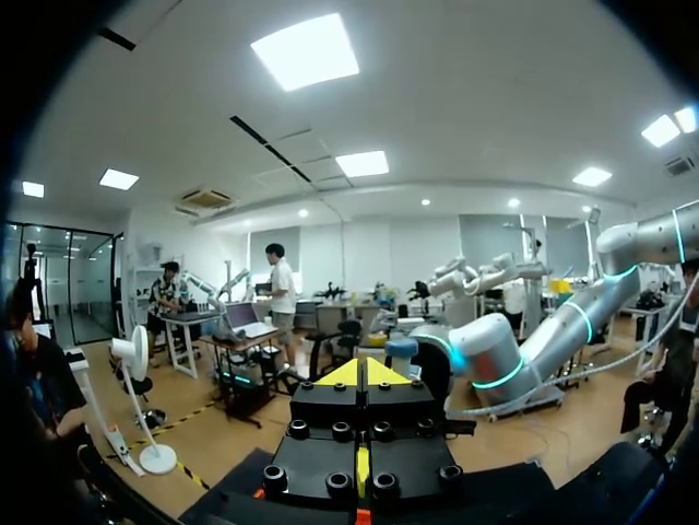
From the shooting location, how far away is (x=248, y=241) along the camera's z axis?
5644 mm

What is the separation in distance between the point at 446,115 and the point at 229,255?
5604 mm

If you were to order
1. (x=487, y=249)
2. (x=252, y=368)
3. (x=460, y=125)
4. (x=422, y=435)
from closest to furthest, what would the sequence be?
(x=422, y=435)
(x=460, y=125)
(x=252, y=368)
(x=487, y=249)

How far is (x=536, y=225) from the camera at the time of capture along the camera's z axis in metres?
4.336

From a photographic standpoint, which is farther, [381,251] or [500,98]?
[381,251]

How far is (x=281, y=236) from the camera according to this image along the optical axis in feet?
17.725

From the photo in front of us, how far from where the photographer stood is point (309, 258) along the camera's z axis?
5.211 m

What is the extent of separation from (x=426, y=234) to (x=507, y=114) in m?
3.376

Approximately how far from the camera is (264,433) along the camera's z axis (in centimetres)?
137.7

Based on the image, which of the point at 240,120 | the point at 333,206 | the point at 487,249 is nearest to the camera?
the point at 240,120

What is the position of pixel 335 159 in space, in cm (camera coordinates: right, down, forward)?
(-29.1, -136.5, 252.3)

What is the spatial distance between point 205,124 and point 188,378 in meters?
2.830

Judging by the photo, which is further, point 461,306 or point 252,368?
point 461,306

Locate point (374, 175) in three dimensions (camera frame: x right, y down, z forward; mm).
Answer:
(200, -1415, 3143)

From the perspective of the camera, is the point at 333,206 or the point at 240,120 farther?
the point at 333,206

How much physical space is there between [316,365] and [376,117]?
6.942 ft

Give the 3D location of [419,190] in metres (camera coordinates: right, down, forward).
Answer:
(0.949, -1.315, 3.447)

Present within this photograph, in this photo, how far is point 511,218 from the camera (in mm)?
4425

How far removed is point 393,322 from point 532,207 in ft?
13.560

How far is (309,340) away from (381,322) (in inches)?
67.19

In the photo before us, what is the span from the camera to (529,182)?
285.2 cm

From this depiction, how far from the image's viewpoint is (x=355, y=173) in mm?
2938

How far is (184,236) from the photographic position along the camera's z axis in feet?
12.726
